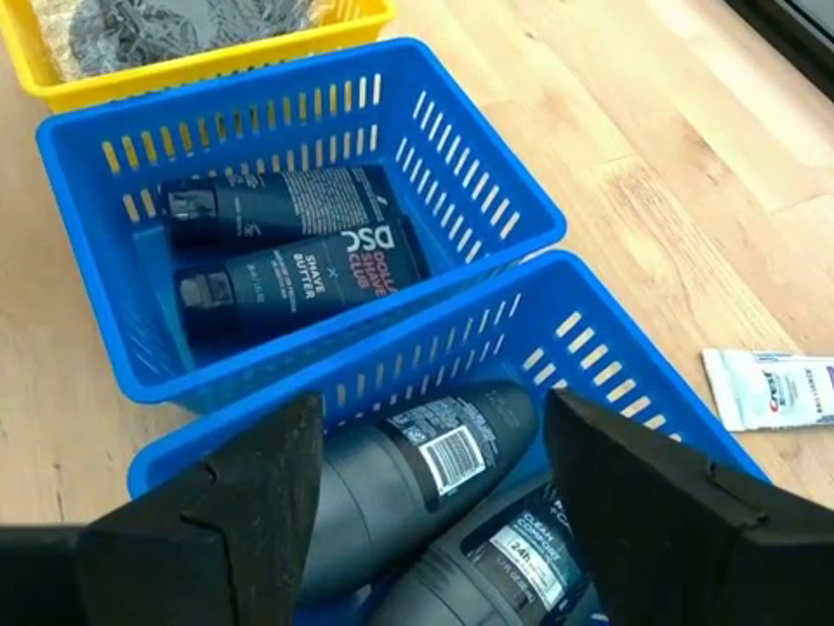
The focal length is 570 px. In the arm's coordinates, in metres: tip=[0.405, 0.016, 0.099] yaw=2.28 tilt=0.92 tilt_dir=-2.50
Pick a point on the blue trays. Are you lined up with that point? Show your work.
Blue trays: at (487, 207)
Going straight down, the gripper lands at: (396, 495)
Error right in the image ≈ 0.037 m
Error up in the image ≈ 0.113 m
Image right, in the arm's axes = (cos(yaw), sin(yaw)) = (cos(2.28), sin(2.28)) = (-0.651, 0.759)
Image up, in the arm's axes = (-sin(yaw), cos(yaw)) = (-0.759, -0.651)
Move = error right × image right + error up × image up = 0.037 × (-0.651, 0.759) + 0.113 × (-0.759, -0.651) = (-0.110, -0.045) m
Goal = tip + move = (0.405, 0.016) + (-0.110, -0.045) = (0.295, -0.029) m
Distance to move = √((-0.110)² + (-0.045)²) = 0.119 m
Lined up (within 0.02 m)? 0.119 ≥ 0.02, so no
